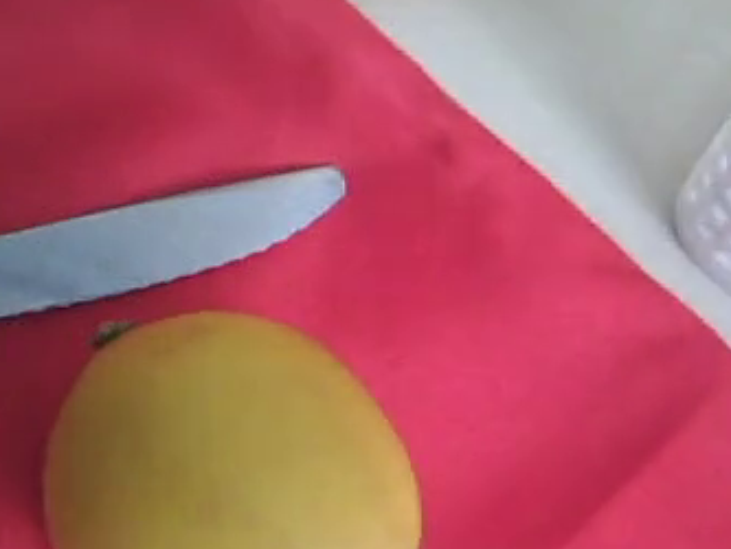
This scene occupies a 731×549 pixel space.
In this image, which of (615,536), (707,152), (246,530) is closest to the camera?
(246,530)

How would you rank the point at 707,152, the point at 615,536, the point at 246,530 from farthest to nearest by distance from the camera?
the point at 707,152
the point at 615,536
the point at 246,530

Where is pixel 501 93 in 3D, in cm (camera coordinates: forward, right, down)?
(24.4, 3.1, -4.1)

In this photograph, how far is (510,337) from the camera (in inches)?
8.33

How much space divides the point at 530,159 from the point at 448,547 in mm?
89

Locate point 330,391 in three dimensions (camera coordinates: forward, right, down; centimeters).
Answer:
(16.0, -0.5, 1.7)

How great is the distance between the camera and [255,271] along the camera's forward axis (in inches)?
8.23

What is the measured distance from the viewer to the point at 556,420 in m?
0.206

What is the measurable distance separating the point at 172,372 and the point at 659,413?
100mm

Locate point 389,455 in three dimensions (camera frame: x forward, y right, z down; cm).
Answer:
(16.1, 0.4, 2.7)

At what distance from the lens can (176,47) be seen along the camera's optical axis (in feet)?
0.733

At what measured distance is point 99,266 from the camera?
0.663 feet

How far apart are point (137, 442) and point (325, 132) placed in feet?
0.302

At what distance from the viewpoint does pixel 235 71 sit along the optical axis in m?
0.224

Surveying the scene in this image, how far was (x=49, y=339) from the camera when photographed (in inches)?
7.75

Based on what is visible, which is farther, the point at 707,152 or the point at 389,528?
the point at 707,152

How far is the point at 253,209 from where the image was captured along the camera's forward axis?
0.212m

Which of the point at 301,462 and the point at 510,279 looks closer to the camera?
the point at 301,462

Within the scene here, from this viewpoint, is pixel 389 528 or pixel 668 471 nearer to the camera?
pixel 389 528

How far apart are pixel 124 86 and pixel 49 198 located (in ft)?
0.095

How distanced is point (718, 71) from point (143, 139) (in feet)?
0.451

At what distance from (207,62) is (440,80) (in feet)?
0.173

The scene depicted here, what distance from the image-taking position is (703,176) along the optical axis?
22.7cm
